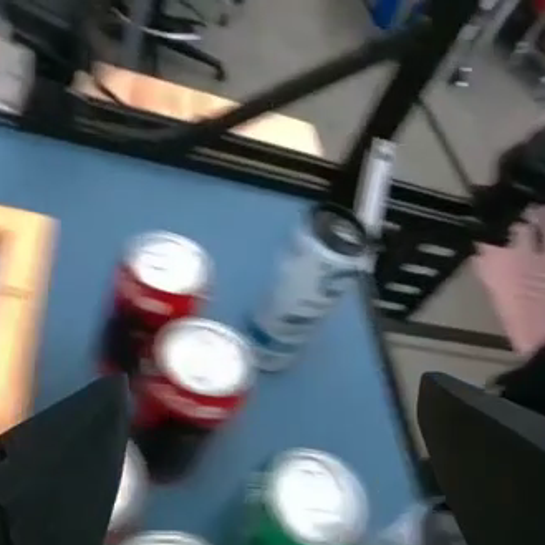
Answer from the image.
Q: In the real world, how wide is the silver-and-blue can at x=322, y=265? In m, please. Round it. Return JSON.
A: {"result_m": 0.05}
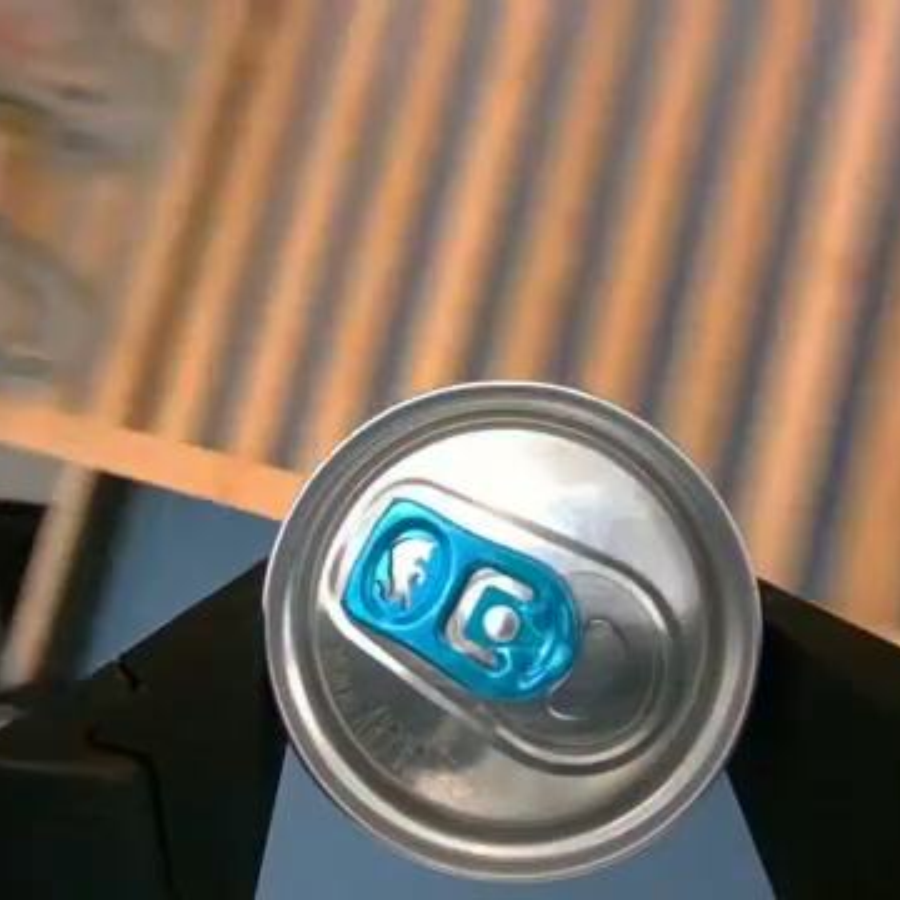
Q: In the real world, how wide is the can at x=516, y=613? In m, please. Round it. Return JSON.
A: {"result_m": 0.05}
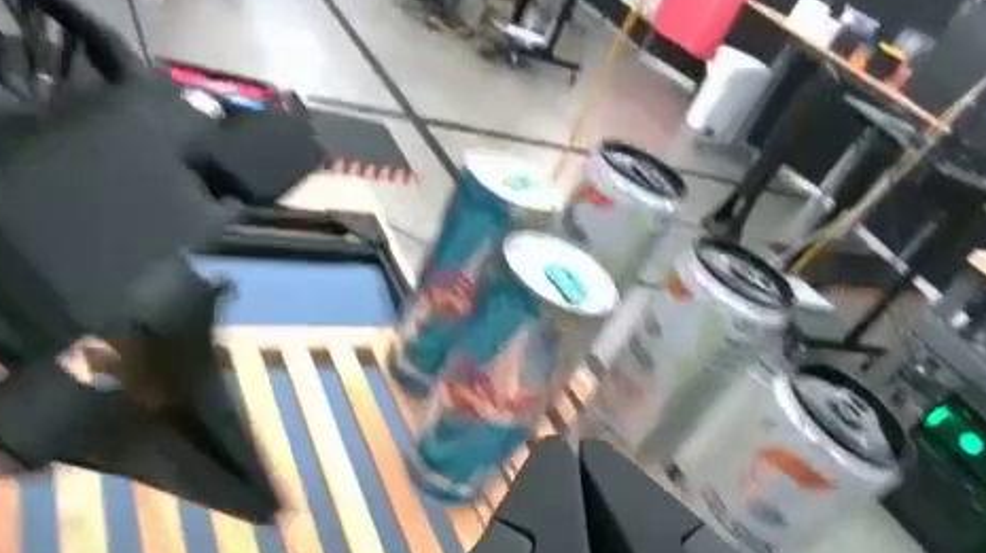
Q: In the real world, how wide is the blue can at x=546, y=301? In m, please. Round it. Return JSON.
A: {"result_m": 0.05}
